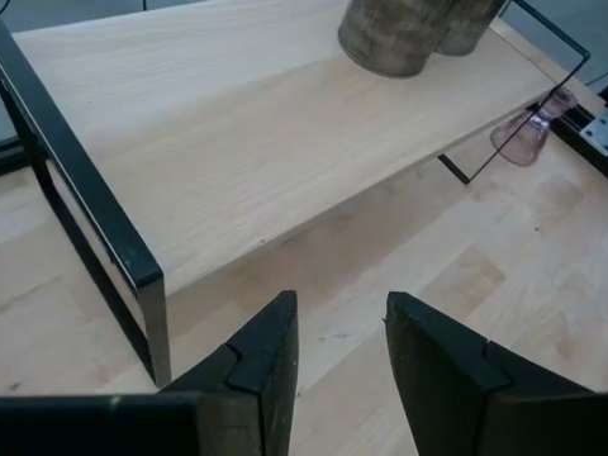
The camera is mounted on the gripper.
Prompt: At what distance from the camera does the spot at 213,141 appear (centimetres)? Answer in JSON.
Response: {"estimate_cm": 24.1}

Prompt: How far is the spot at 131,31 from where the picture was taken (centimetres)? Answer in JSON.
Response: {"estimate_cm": 27.3}

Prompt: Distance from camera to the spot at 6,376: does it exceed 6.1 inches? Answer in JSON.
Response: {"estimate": true}

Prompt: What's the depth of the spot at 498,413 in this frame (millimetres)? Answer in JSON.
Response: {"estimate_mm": 55}

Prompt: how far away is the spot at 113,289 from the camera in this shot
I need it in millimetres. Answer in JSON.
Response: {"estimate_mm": 326}

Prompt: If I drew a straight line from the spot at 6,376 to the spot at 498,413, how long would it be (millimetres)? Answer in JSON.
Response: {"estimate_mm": 330}

